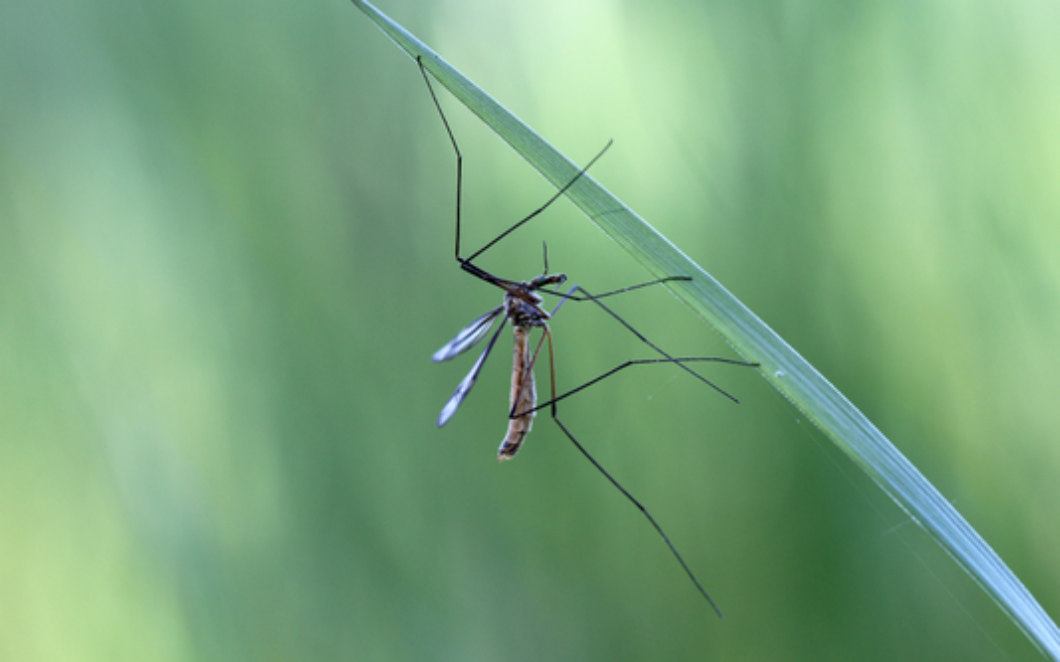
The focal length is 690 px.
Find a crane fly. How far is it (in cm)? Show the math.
Position in the image: (528, 352)
Edge pixels: (416, 58), (718, 615)
Size in pixels = sqrt((718 - 416)^2 + (615 - 58)^2) = 634 px
Actual size: about 6.0 cm
Distance = focal length * actual size / size in pixels = 690 * 6.0 / 634 = 6.5 cm
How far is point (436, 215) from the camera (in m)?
0.073
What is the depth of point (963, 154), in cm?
6.2
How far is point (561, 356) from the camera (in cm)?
7.1
